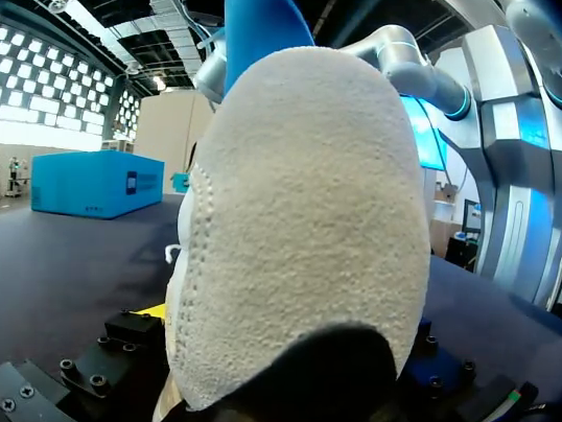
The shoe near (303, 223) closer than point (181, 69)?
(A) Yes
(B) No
(A)
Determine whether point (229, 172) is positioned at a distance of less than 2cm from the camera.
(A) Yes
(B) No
(B)
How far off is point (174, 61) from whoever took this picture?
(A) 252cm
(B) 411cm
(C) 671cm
(B)
